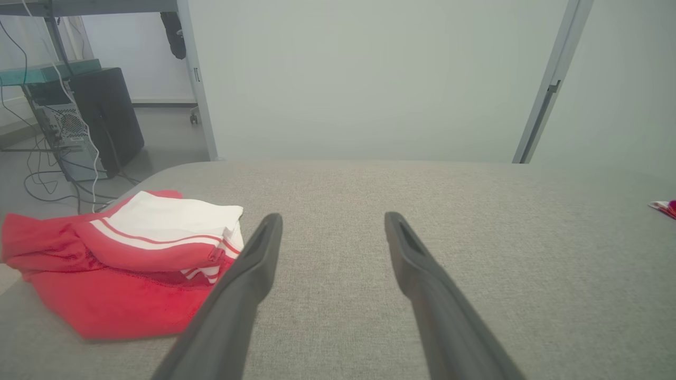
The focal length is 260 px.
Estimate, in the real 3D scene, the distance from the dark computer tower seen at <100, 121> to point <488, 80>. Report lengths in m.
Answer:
1.510
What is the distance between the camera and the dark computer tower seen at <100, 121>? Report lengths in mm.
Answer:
1107
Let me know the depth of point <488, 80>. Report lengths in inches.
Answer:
27.8
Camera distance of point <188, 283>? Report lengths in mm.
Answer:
222
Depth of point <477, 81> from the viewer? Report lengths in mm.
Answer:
707
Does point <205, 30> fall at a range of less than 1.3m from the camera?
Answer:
Yes
